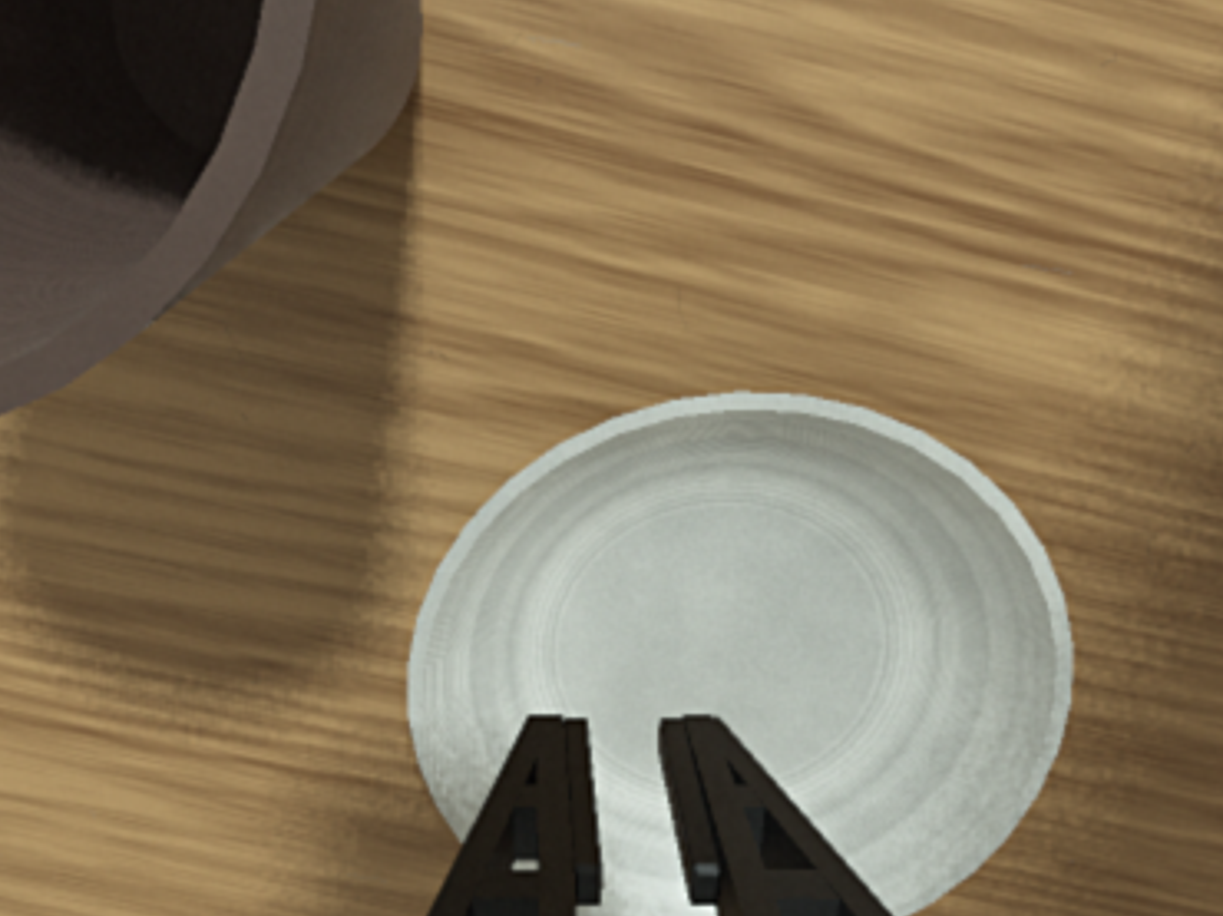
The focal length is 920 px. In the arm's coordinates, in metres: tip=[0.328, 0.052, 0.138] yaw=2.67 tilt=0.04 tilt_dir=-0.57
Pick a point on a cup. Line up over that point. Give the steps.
Cup: pixel (8, 81)
Where the gripper would land: (599, 464)
Error right in the picture ≈ -0.085 m
Error up in the picture ≈ 0.064 m
Picture right, in the arm's axes = (cos(yaw), sin(yaw)) = (cos(2.67), sin(2.67)) = (-0.891, 0.454)
Picture up, in the arm's axes = (-sin(yaw), cos(yaw)) = (-0.454, -0.891)
Move = error right * picture right + error up * picture up = -0.085 * (-0.891, 0.454) + 0.064 * (-0.454, -0.891) = (0.047, -0.096) m
Target = tip + move = (0.328, 0.052) + (0.047, -0.096) = (0.375, -0.044) m
Distance to move = sqrt(0.047^2 + (-0.096)^2) = 0.107 m
Lined up already (within 0.02 m)? 0.107 >= 0.02, so no
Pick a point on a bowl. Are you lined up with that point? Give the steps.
Bowl: pixel (758, 620)
Where the gripper would land: (599, 464)
Error right in the picture ≈ 0.034 m
Error up in the picture ≈ -0.038 m
Picture right, in the arm's axes = (cos(yaw), sin(yaw)) = (cos(2.67), sin(2.67)) = (-0.891, 0.454)
Picture up, in the arm's axes = (-sin(yaw), cos(yaw)) = (-0.454, -0.891)
Move = error right * picture right + error up * picture up = 0.034 * (-0.891, 0.454) + (-0.038) * (-0.454, -0.891) = (-0.013, 0.049) m
Target = tip + move = (0.328, 0.052) + (-0.013, 0.049) = (0.315, 0.101) m
Distance to move = sqrt((-0.013)^2 + 0.049^2) = 0.051 m
Lined up (within 0.02 m)? 0.051 >= 0.02, so no
